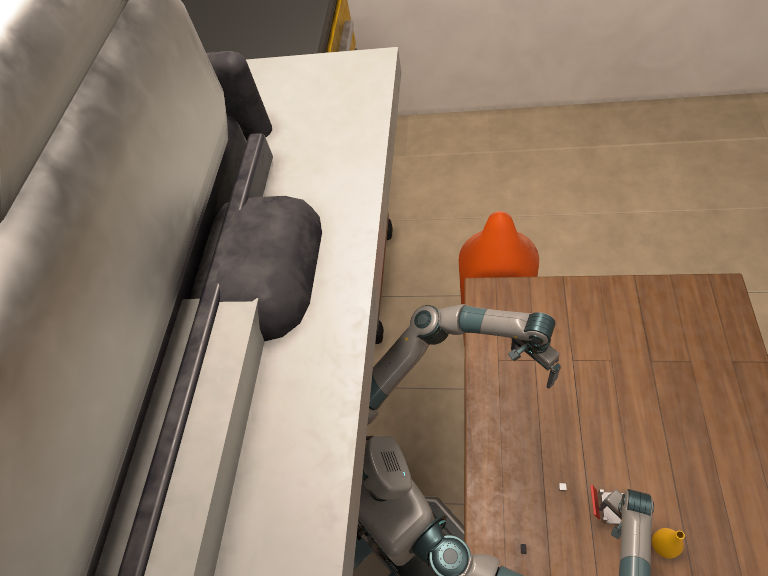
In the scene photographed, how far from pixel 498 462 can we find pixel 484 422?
0.15 metres

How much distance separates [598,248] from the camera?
11.315 ft

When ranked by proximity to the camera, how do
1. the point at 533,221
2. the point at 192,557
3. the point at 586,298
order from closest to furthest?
the point at 192,557 < the point at 586,298 < the point at 533,221

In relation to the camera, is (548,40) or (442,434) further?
(548,40)

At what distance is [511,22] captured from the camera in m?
3.67

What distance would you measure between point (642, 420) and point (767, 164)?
2547 millimetres

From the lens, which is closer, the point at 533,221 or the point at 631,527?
the point at 631,527

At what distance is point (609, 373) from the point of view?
211.7 centimetres

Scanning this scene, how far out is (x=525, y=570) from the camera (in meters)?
1.80

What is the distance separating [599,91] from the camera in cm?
405.6

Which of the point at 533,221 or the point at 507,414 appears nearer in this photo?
the point at 507,414

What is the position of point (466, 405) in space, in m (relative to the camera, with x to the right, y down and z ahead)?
(0.310, 0.441, 2.130)

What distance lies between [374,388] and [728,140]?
11.025ft

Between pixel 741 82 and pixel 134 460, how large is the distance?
447.4 centimetres

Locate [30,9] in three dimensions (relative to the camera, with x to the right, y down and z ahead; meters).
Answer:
(-0.438, -0.345, 0.703)

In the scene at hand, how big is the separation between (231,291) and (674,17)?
12.081ft

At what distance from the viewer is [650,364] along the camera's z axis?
83.21 inches

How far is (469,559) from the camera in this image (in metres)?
1.46

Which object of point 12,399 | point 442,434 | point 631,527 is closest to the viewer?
point 12,399

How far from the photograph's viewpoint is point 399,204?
387.6cm

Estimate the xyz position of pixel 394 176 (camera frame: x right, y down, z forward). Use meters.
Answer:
(0.075, -0.792, 4.028)

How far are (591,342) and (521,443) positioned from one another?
496mm

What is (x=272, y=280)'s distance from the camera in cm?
107.7
